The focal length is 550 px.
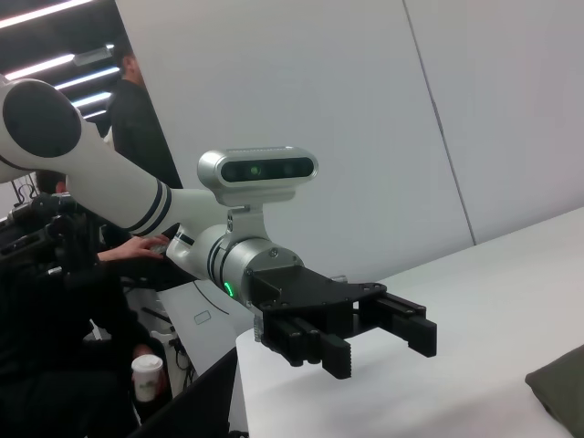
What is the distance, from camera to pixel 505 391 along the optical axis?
0.42 m

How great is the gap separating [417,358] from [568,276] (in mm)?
205

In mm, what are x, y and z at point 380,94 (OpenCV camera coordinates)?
(127, -196, 857)

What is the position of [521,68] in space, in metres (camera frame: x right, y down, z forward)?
(0.354, -0.241, 0.883)

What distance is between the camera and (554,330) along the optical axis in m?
0.49

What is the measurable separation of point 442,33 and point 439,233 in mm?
311

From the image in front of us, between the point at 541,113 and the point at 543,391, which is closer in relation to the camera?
the point at 543,391

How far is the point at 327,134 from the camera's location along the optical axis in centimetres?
85.3

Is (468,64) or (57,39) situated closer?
(468,64)

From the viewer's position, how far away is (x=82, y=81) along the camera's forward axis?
4.16m

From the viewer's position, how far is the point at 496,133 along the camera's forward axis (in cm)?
88.6

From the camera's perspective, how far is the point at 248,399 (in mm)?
563

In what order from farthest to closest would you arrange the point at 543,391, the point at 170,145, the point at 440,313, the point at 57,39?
the point at 57,39, the point at 170,145, the point at 440,313, the point at 543,391

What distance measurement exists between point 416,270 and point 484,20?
1.325 feet

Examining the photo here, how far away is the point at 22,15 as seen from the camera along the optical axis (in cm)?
394.0

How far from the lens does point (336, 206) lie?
86.5cm

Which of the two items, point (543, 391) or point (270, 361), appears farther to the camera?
point (270, 361)

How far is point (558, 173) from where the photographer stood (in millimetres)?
903

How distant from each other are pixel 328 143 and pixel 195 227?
1.242 feet

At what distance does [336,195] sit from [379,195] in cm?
6.9

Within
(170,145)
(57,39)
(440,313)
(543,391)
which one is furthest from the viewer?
(57,39)

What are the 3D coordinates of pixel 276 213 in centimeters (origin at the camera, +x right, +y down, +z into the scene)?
(-3.4, -1.1, 85.6)

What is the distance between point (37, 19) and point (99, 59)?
1.631 feet
